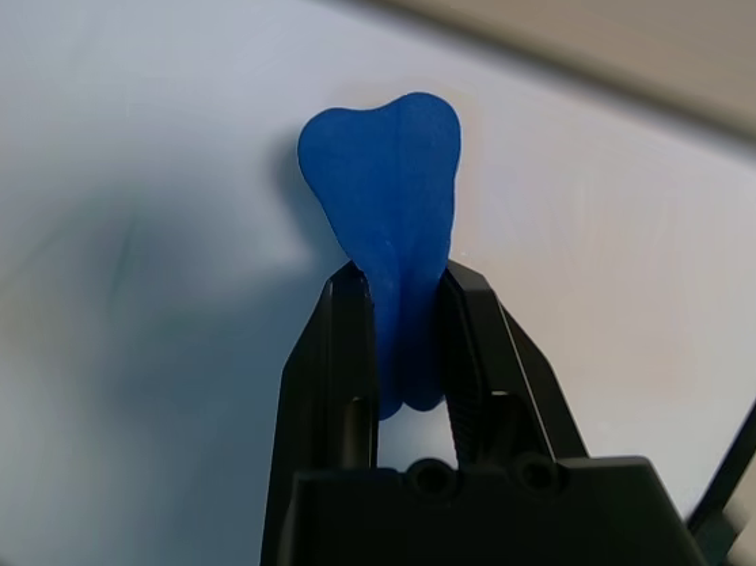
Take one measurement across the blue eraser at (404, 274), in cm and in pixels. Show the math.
True size ≈ 7.1 cm
Endpoints: (372, 109), (430, 407)
Apparent size = sqrt((430 - 372)^2 + (407 - 109)^2) = 304 px
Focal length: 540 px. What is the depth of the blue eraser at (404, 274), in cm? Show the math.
Depth = focal length * true size / apparent size = 540 * 7.1 / 304 = 12.6 cm
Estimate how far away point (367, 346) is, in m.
0.090
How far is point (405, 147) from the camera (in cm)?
11.9
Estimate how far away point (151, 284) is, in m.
0.174
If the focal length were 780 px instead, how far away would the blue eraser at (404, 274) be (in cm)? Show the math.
Depth = focal length * true size / apparent size = 780 * 7.1 / 304 = 18.2 cm
